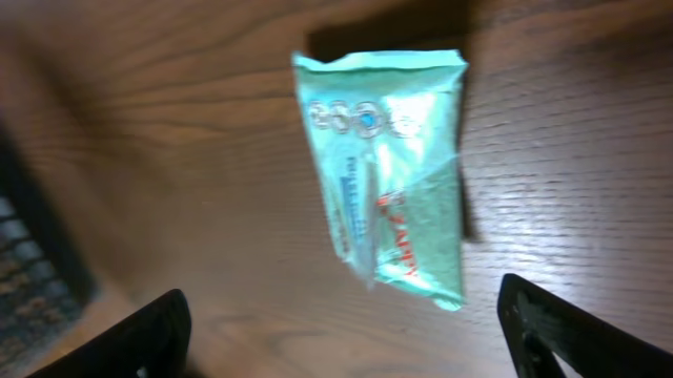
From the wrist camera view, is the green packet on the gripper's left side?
no
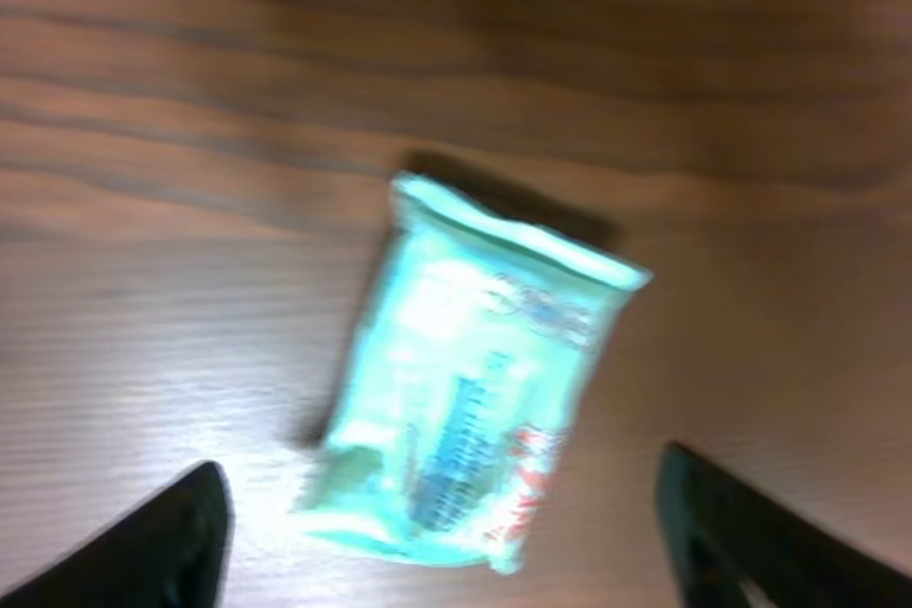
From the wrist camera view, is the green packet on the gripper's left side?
no
